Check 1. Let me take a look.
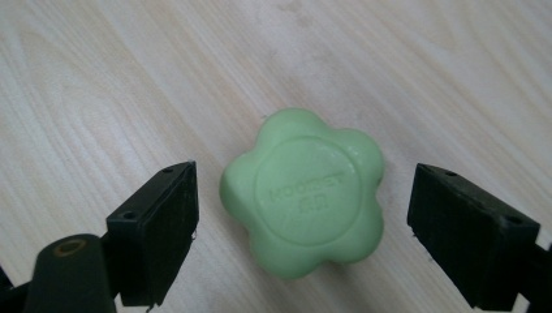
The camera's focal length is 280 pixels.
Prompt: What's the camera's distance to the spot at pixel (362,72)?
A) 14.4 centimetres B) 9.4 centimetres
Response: A)

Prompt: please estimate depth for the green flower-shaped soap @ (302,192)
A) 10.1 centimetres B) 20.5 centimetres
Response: A)

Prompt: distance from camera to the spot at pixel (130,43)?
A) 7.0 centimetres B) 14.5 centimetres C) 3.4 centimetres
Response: B)

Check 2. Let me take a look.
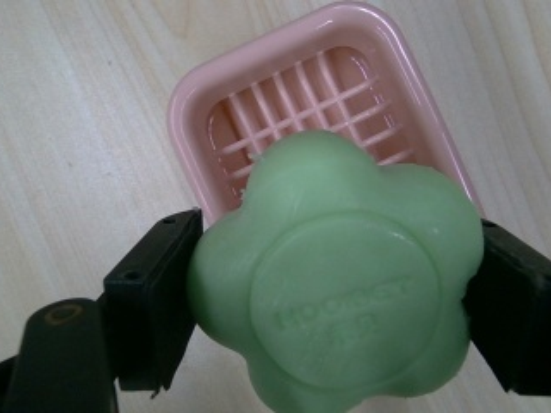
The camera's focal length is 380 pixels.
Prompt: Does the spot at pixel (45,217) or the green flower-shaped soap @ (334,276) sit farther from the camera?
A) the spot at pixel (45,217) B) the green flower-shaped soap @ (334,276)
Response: A)

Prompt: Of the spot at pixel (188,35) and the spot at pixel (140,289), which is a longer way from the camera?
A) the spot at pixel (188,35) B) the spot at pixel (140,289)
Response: A)

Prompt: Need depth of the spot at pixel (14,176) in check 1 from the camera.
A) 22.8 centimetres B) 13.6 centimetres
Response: B)

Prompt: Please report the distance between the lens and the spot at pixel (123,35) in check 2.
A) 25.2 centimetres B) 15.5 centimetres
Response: B)

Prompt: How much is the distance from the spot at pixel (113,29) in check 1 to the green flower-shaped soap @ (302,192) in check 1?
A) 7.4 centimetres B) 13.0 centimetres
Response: B)

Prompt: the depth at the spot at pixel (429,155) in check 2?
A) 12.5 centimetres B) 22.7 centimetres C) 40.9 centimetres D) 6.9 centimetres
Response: A)

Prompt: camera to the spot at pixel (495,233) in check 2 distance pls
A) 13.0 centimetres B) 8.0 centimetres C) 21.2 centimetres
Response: B)

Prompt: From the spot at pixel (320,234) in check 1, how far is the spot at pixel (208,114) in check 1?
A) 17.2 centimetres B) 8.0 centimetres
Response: B)

